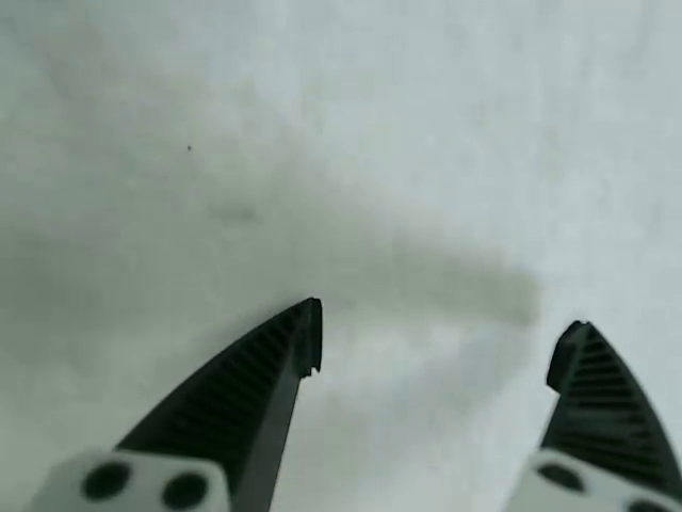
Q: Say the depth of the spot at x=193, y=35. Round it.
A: 12 cm.
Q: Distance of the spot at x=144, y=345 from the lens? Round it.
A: 14 cm.
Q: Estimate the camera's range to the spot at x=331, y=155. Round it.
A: 13 cm.
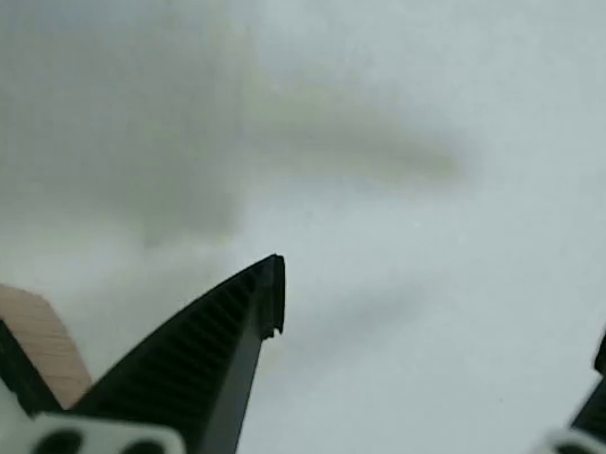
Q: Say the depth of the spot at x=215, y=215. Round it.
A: 14 cm.
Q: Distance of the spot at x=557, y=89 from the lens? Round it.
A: 14 cm.
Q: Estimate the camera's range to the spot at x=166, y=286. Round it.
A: 14 cm.
